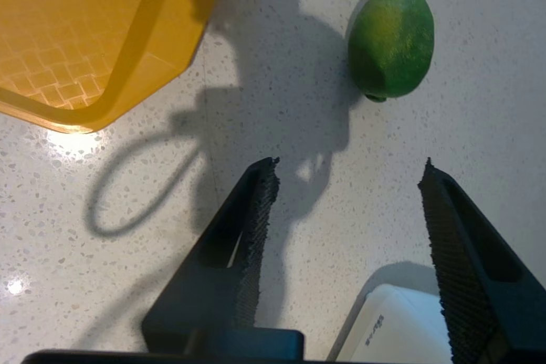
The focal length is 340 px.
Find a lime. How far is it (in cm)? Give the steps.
Position in the image: (390, 48)
Opposite edges: (348, 50), (433, 50)
Size in pixels = 433 - 348 = 85 px
Physical size: about 6.4 cm
Distance from the camera = focal length * physical size / size in pixels = 340 * 6.4 / 85 = 25.6 cm
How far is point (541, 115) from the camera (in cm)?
41.7
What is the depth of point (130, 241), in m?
0.256
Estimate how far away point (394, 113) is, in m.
0.322
